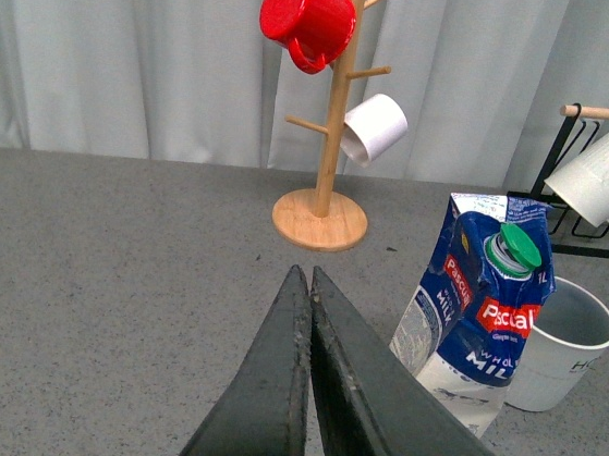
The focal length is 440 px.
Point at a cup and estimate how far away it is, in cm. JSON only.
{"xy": [545, 369], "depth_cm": 34.5}
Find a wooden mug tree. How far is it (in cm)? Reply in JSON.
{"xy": [317, 217], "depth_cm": 58.9}
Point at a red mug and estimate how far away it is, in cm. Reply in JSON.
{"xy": [312, 20], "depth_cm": 39.7}
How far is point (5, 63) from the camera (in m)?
0.662
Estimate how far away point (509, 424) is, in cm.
37.1
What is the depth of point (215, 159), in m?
0.715
